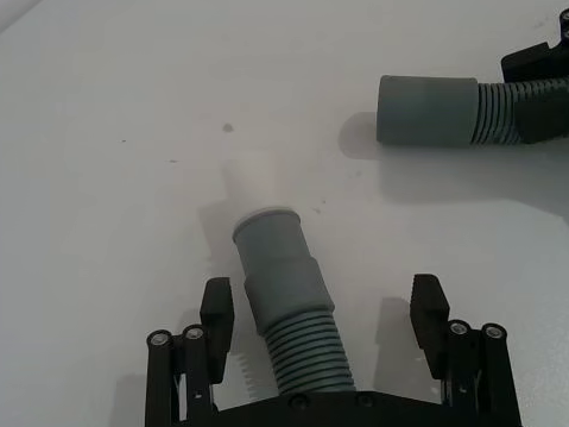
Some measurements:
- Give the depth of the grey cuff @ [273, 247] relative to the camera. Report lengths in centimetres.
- Approx. 12.8cm.
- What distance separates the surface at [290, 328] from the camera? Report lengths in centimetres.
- Approx. 12.6cm.
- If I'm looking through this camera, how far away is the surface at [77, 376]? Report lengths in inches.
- Approx. 4.7in.
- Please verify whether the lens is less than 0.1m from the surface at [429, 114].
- No.
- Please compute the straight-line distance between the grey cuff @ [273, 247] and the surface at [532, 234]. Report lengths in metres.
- Approx. 0.090m.
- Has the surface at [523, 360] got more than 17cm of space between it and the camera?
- No.
